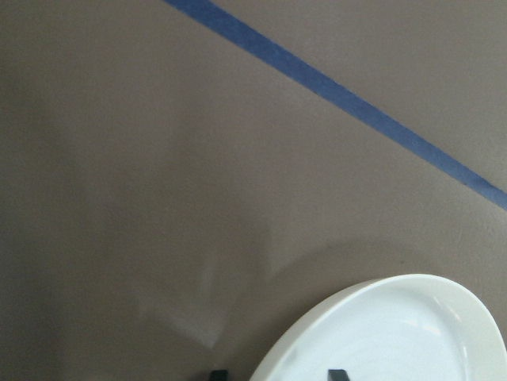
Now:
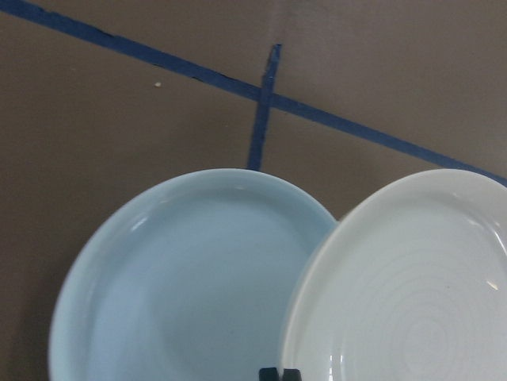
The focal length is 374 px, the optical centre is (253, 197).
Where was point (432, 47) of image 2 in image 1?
out of view
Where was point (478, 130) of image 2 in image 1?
[399, 48]
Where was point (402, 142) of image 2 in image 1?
[227, 18]
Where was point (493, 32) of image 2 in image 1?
out of view
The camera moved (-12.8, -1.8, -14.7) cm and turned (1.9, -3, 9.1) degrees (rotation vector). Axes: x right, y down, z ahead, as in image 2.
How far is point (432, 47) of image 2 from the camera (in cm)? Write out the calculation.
Match in image 1: out of view, so can't triangulate
Depth by eye ≈ 30.8 cm
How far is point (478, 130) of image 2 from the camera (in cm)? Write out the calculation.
Match in image 1: (399, 48)
Lens distortion: small
Without the rotation = (399, 48) rotated by (-1.9, 3, -9.1) degrees = (395, 37)
Shift in y = 37 − 130 = -93 px
Pixels from centre = 37 − 197 = -160 px
Depth = (focal length × move down − pixels from centre × move ahead) ÷ shift = (374 × (-1.8) − (-160) × (-14.7)) ÷ (-93) = (-673.2 − 2352) ÷ (-93) = -3025.2 ÷ (-93) = 32.5 cm
